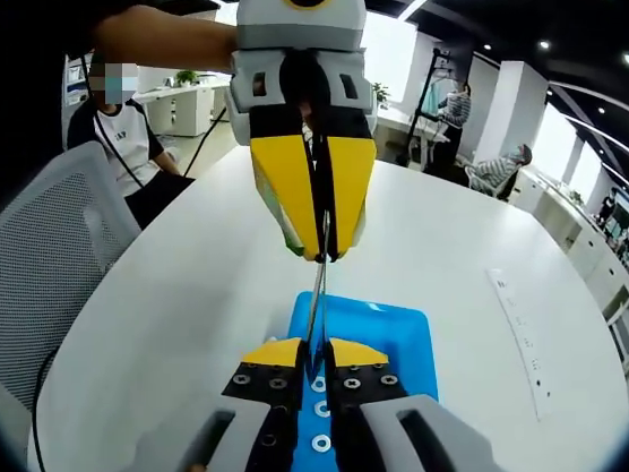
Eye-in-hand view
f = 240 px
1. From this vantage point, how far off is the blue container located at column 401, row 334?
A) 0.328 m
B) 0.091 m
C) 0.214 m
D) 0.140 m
C
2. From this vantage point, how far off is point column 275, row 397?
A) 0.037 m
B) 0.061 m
B
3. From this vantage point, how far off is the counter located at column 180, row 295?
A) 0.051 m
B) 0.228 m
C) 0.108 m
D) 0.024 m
B
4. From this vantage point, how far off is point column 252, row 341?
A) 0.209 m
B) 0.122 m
A
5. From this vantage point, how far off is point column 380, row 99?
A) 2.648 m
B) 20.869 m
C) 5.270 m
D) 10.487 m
A
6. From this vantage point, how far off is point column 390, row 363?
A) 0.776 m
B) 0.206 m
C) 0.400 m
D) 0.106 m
B
